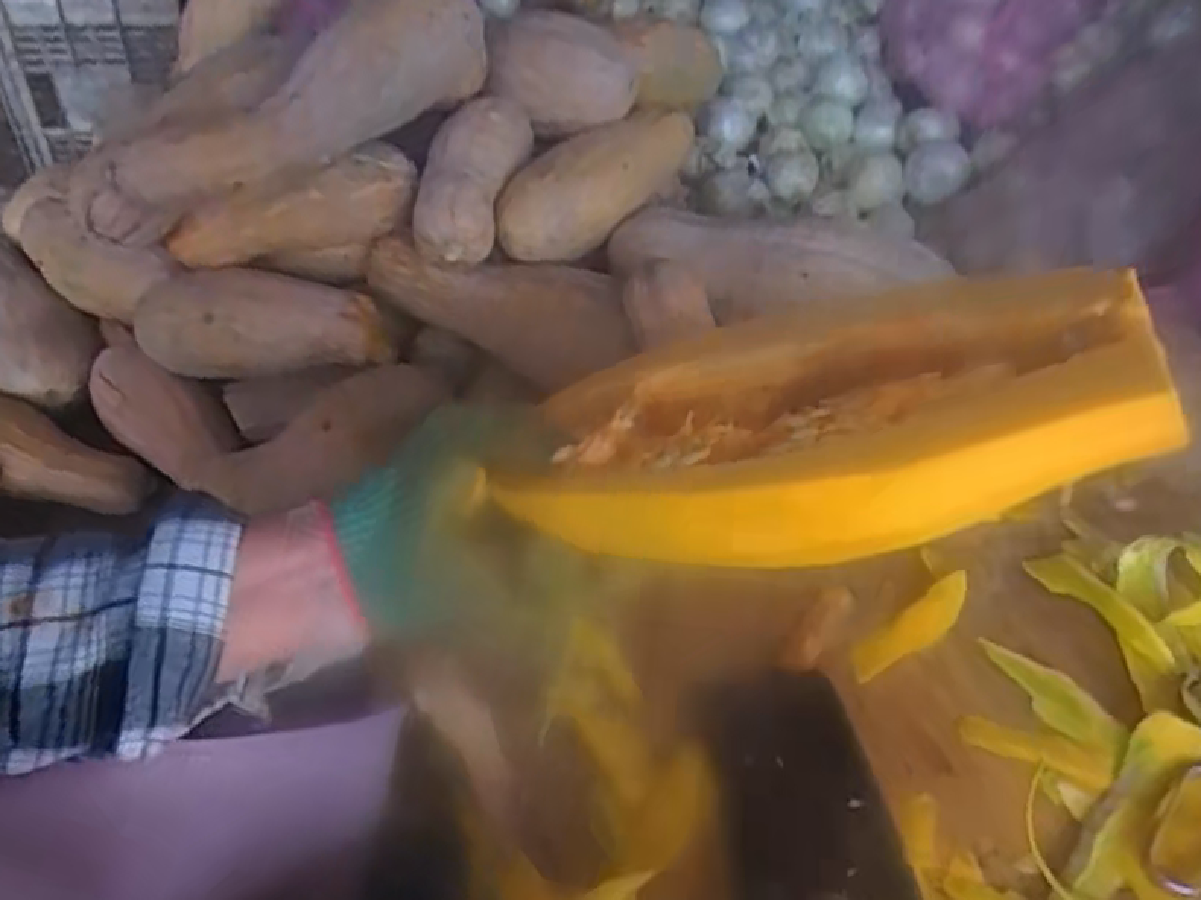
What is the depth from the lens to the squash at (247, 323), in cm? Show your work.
Edge pixels: (133, 334), (380, 311)
Physical size across the view ≈ 28.7 cm
Size in the image = √((380 - 133)² + (334 - 311)²) = 248 px
Focal length ≈ 920 px
Depth = focal length × physical size / size in the image = 920 × 28.7 / 248 = 106.5 cm
